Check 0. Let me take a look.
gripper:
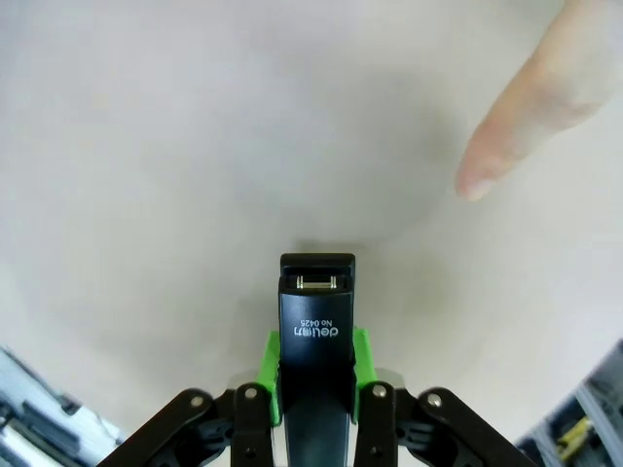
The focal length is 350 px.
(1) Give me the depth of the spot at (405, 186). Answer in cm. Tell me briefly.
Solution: It's 16.0 cm away.
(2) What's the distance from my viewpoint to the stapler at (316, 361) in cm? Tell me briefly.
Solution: It's roughly 11.7 cm from the lens.
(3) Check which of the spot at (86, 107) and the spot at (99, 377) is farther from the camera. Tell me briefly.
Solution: I think the spot at (99, 377).
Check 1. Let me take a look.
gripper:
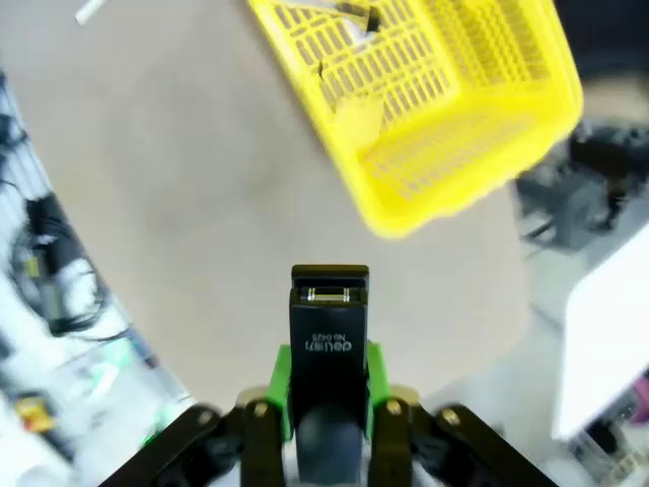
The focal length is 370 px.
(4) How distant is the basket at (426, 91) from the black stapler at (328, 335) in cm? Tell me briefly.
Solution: I get 42.0 cm.
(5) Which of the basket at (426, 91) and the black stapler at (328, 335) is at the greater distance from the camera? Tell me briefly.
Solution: The more distant is the basket.
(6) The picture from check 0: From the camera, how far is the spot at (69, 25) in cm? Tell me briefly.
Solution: 13.2 cm from the camera.
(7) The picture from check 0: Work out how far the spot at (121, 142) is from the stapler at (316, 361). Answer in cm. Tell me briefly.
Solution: Estimated: 14.2 cm.
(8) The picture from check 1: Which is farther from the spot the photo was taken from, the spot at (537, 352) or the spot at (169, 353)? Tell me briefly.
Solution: I think the spot at (537, 352).
